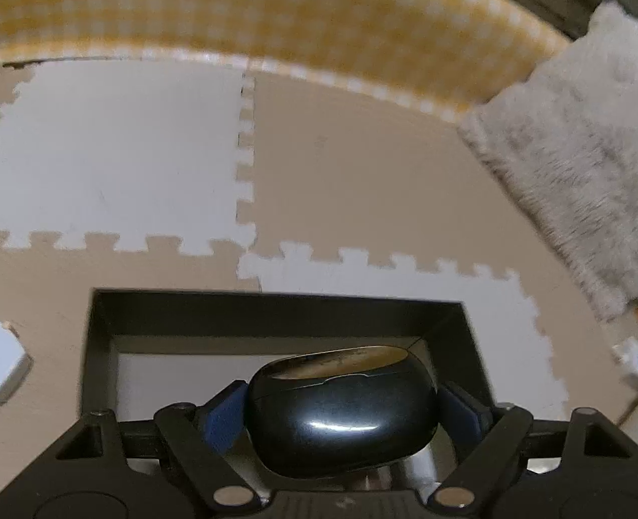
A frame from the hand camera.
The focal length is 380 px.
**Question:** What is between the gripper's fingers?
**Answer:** a glossy black rounded case

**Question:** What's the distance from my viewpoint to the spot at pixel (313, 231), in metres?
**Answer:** Its depth is about 0.302 metres.

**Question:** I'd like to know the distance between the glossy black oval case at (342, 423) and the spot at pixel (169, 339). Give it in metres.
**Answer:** approx 0.115 metres

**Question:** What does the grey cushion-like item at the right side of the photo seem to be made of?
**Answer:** fluffy, fur-like fabric

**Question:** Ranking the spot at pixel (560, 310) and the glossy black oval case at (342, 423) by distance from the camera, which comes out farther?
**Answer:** The spot at pixel (560, 310) is further away.

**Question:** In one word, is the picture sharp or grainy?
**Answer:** grainy

